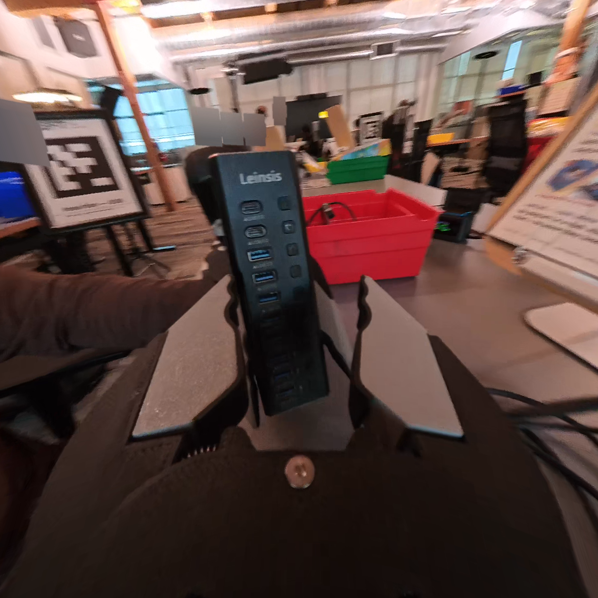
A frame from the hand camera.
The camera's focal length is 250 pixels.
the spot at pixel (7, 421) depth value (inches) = 46
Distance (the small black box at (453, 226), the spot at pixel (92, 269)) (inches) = 93
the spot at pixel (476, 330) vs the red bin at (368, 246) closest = spot at pixel (476, 330)
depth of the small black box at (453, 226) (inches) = 19
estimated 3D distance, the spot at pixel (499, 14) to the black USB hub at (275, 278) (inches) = 311
